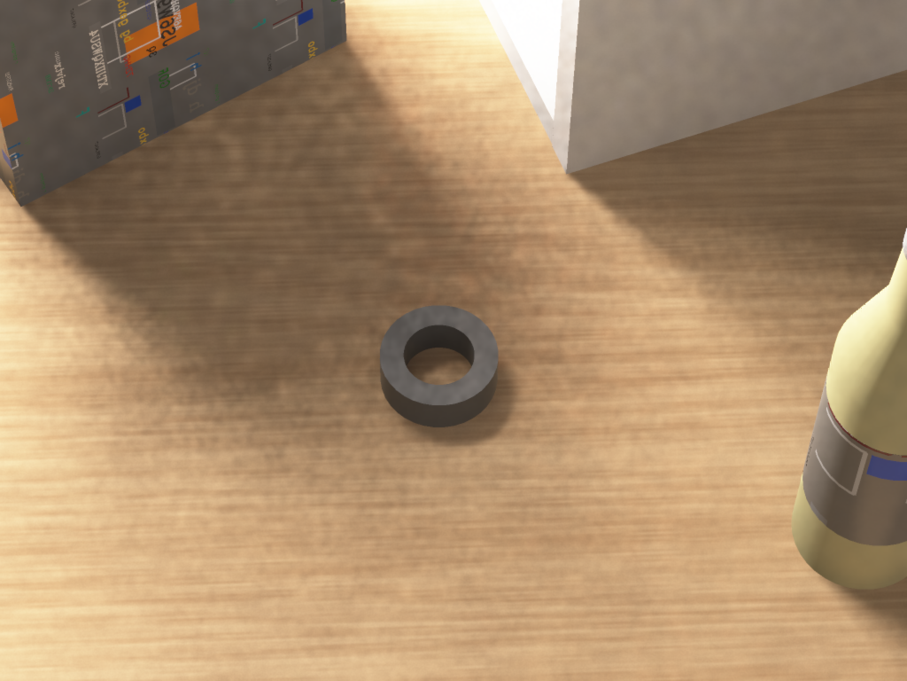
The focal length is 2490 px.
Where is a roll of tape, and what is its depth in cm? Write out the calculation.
Pixel: (445, 334)
Edge pixels: (439, 305), (439, 426)
Size in the image = 426 - 305 = 121 px
Real size ≈ 5.7 cm
Depth = focal length * real size / size in the image = 2490 * 5.7 / 121 = 117.3 cm
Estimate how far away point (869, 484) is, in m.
1.006
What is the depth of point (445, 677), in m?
1.055
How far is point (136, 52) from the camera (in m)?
1.151
